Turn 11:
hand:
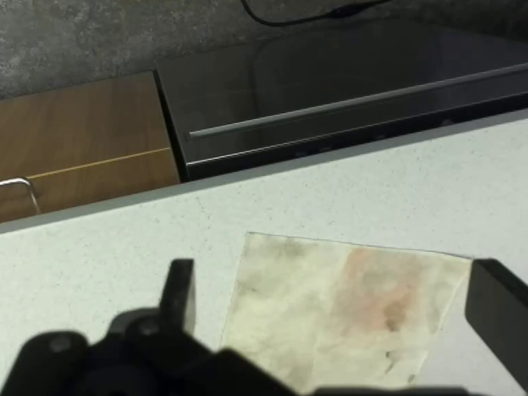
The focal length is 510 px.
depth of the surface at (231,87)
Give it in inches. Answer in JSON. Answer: {"value_in": 34.6}
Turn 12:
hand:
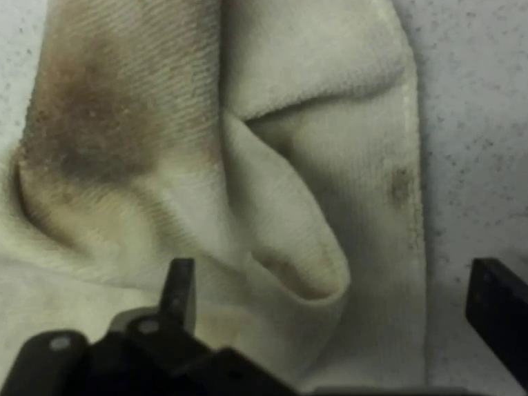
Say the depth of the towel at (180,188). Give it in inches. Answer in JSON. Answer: {"value_in": 6.8}
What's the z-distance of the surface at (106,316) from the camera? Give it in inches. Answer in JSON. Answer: {"value_in": 7.7}
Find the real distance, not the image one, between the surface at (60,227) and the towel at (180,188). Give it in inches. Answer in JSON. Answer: {"value_in": 1.9}
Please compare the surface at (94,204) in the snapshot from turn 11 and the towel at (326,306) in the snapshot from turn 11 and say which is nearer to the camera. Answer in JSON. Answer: {"value": "surface at (94,204) in the snapshot from turn 11"}
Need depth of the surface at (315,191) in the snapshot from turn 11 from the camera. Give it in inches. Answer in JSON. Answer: {"value_in": 21.8}
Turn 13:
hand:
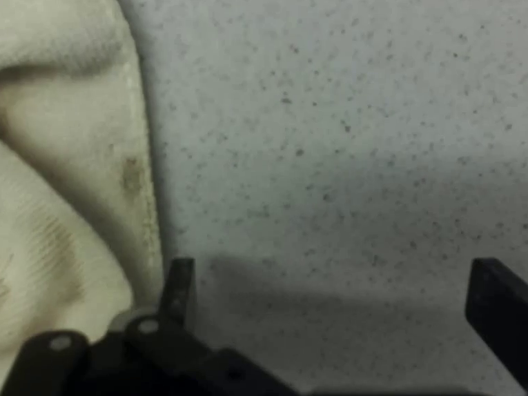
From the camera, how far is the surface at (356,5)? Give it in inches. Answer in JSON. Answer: {"value_in": 6.0}
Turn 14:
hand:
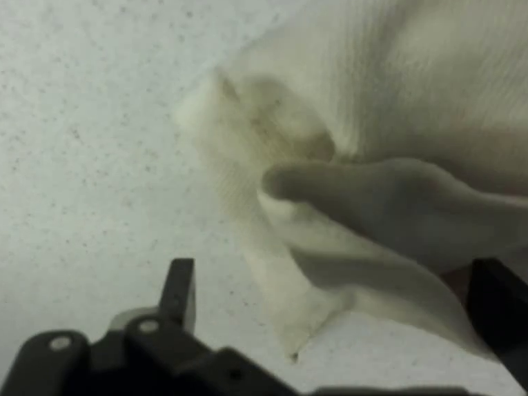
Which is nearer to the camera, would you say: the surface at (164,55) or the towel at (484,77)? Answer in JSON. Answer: {"value": "towel at (484,77)"}
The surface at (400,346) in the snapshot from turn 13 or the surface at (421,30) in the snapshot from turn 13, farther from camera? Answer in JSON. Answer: {"value": "surface at (400,346) in the snapshot from turn 13"}
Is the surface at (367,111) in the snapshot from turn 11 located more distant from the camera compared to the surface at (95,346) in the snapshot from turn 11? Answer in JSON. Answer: {"value": true}
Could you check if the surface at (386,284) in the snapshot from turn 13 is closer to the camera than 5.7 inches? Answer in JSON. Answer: {"value": false}
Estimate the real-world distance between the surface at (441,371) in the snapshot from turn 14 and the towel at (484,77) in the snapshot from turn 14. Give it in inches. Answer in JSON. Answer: {"value_in": 6.9}
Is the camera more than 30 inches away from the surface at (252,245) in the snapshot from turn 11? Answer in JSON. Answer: {"value": false}
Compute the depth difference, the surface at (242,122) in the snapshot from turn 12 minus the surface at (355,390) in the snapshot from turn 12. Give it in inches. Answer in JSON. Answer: {"value_in": 2.8}
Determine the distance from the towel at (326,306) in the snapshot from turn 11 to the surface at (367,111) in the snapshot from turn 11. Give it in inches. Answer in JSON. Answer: {"value_in": 9.9}
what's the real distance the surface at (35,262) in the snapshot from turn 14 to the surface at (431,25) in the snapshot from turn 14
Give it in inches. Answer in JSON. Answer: {"value_in": 9.7}
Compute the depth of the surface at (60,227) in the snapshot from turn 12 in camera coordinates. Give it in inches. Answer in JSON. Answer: {"value_in": 7.0}
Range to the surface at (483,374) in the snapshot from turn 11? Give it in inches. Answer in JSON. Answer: {"value_in": 28.8}
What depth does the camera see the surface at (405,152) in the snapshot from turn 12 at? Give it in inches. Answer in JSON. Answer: {"value_in": 6.9}
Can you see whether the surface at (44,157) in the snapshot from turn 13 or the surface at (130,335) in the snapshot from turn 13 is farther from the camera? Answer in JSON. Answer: {"value": "surface at (44,157) in the snapshot from turn 13"}
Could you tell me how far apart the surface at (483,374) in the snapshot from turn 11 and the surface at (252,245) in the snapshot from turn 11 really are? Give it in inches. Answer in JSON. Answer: {"value_in": 16.3}
